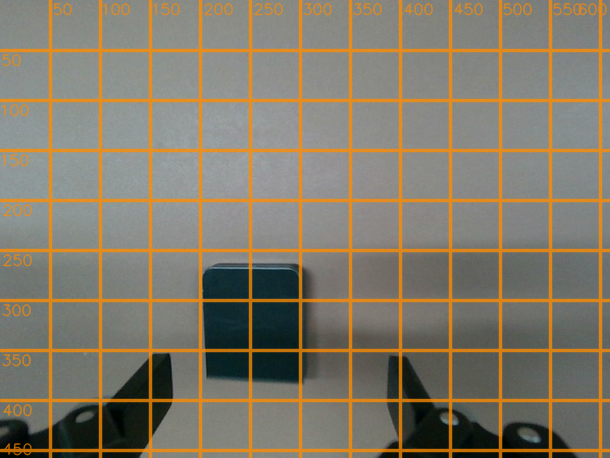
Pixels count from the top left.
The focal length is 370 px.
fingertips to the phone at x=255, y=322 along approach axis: 0.093 meters
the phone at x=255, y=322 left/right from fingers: left: 0.025 meters
